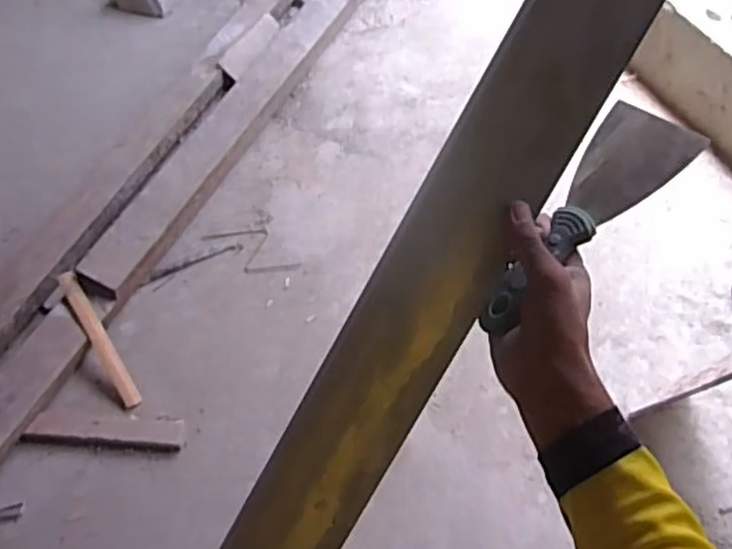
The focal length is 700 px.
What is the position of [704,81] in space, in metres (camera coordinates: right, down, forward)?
(0.937, -0.536, 1.909)

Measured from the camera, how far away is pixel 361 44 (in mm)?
2310

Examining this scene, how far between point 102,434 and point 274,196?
0.78 m

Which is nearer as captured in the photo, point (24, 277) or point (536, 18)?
point (536, 18)

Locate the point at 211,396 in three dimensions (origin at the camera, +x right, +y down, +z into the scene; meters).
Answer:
(-0.358, 0.283, 1.631)

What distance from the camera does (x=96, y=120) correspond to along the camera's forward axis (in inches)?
81.26

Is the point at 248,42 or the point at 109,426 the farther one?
the point at 248,42

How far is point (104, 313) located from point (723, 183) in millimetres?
1639

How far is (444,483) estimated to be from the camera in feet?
4.80

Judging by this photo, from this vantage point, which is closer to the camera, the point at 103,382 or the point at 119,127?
the point at 103,382

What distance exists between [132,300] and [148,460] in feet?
1.35

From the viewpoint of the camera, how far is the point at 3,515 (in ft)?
4.76

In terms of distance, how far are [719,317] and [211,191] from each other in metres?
1.35

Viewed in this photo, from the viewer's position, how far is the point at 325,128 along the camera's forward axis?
2.11 metres

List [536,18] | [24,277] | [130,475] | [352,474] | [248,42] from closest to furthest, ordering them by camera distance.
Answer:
[536,18] < [352,474] < [130,475] < [24,277] < [248,42]

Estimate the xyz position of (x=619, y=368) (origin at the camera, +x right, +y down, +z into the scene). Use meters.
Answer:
(0.596, 0.222, 1.628)

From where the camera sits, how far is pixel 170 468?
1532 millimetres

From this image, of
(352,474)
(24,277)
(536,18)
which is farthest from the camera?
(24,277)

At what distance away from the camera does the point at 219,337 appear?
1.72 m

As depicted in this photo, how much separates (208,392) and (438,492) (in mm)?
580

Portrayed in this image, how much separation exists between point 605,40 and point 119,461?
4.636 ft

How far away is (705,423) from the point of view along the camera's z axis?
5.000 ft

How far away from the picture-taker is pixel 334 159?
6.717 ft
